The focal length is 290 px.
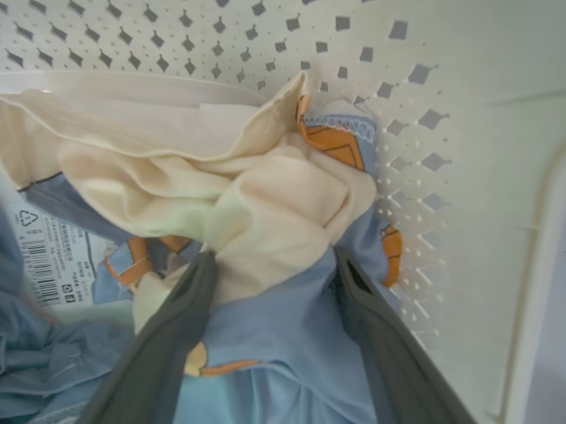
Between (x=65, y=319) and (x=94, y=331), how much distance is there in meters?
0.02

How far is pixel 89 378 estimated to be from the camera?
13.1 cm

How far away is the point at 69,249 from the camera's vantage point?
14.3 centimetres

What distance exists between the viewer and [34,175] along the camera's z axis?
13.3 cm

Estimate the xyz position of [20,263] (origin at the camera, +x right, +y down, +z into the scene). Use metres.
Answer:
(-0.127, 0.025, 0.137)

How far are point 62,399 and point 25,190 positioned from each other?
0.10 m

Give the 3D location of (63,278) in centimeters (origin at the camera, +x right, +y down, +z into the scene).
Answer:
(-11.1, 3.4, 14.5)

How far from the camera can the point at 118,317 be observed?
0.15m

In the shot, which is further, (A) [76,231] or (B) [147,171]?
(A) [76,231]

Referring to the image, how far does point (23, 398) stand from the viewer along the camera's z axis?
0.12 m

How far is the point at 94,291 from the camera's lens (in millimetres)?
150

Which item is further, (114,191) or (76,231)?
(76,231)

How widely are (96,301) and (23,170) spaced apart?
73mm

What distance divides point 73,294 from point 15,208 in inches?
1.99

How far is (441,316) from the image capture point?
206 mm

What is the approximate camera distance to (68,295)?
0.15 meters

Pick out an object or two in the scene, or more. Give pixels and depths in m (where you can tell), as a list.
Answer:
- cream cloth (259, 199)
- barcode sticker (53, 259): 0.142 m
- clothes (270, 335)
